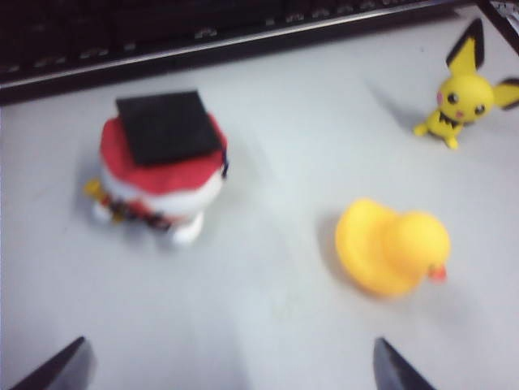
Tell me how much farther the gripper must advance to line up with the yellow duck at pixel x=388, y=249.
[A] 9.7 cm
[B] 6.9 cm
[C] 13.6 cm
B
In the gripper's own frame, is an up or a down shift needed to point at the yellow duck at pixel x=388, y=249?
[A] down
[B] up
A
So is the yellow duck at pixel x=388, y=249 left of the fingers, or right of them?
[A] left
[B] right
B
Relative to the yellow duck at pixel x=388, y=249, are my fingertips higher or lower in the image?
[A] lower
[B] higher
A
